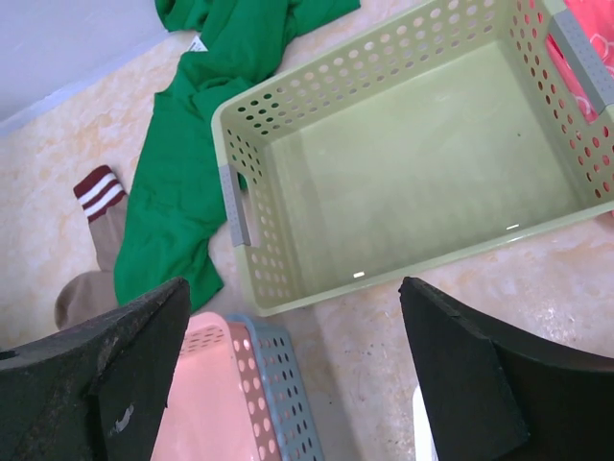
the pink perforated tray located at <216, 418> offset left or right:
8cm to the left.
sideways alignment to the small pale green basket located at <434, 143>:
13cm to the right.
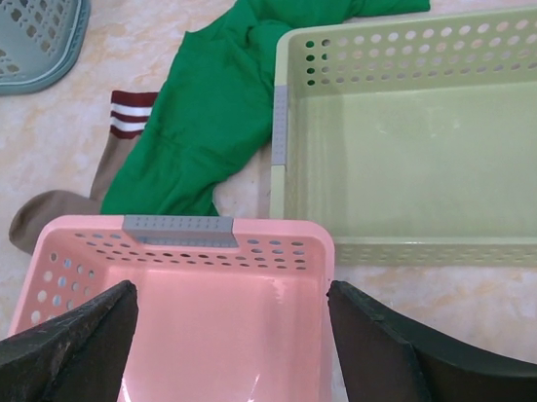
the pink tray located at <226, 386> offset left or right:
1cm to the left.
